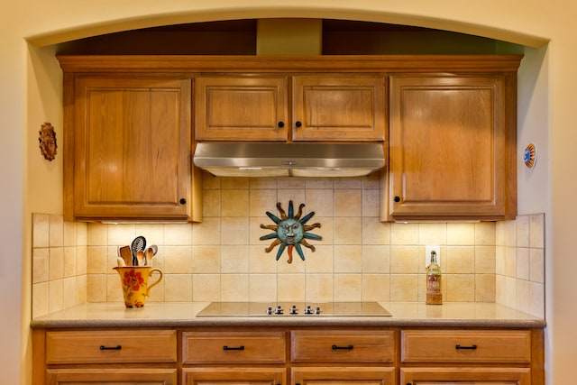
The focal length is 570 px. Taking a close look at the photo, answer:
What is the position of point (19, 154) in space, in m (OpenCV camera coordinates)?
(-1.22, -0.17, 2.59)

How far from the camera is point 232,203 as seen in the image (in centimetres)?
326

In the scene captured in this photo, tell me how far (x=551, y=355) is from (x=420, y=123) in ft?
4.10

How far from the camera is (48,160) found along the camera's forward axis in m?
2.78

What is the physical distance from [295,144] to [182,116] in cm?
60

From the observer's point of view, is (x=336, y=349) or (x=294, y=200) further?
(x=294, y=200)

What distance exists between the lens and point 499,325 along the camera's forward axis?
2629mm

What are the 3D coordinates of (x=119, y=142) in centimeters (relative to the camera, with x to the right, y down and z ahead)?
(-87, -25, 294)

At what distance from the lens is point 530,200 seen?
9.08 ft

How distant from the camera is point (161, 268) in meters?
3.24

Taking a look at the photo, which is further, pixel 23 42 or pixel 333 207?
pixel 333 207

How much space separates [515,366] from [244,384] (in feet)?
4.11

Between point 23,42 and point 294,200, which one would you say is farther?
point 294,200

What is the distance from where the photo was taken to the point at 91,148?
294 cm

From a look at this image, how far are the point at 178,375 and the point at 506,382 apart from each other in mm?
1516

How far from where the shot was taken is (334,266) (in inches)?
127

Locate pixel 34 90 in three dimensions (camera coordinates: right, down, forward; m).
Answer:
(-1.19, -0.48, 2.68)

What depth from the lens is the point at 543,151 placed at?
2.65m

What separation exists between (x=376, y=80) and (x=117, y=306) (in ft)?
5.95

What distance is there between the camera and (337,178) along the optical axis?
10.7ft

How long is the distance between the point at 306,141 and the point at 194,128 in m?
0.58
